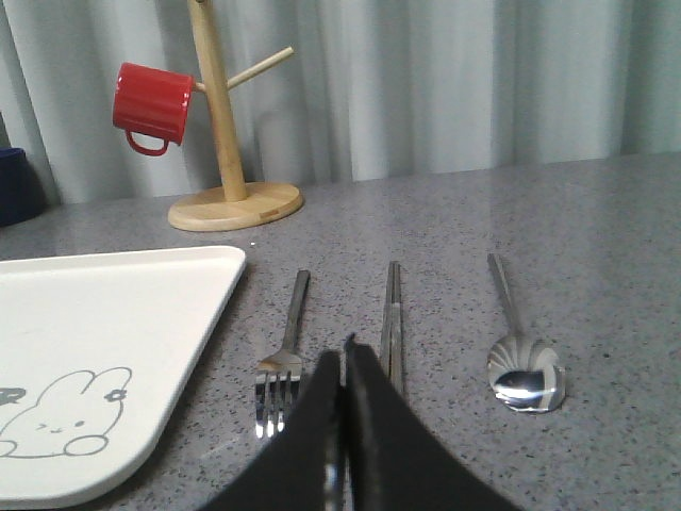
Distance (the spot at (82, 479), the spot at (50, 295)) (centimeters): 24.1
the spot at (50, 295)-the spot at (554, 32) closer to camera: spot at (50, 295)
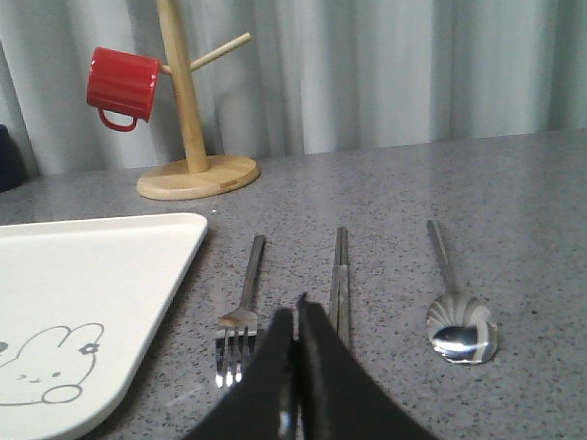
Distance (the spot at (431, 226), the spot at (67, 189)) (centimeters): 45.1
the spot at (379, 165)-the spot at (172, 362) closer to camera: spot at (172, 362)
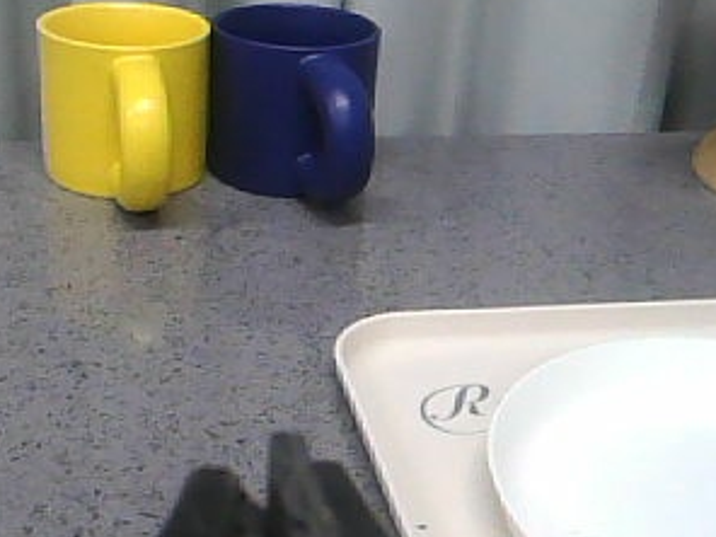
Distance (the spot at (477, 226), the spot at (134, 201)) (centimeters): 17.4
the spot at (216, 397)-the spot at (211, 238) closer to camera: spot at (216, 397)
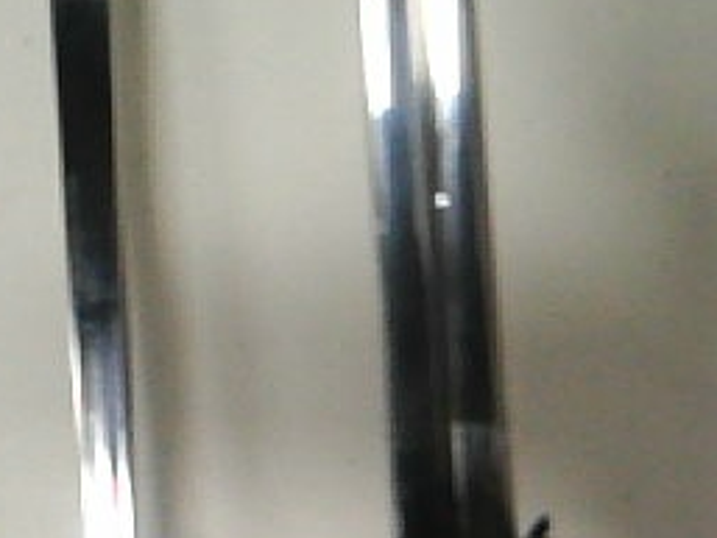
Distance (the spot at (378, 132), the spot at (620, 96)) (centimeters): 5.6
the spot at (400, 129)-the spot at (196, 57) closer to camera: spot at (400, 129)
